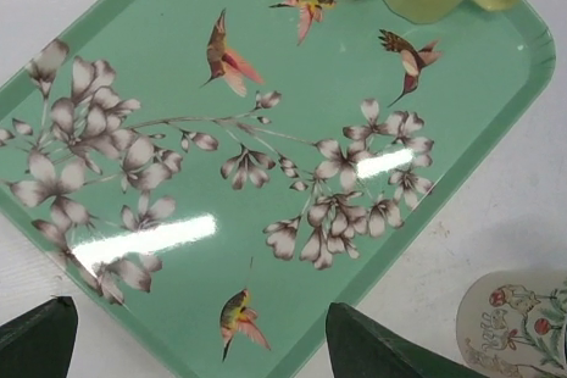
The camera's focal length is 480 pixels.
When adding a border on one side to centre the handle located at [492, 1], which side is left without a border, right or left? left
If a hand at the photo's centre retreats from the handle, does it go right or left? left
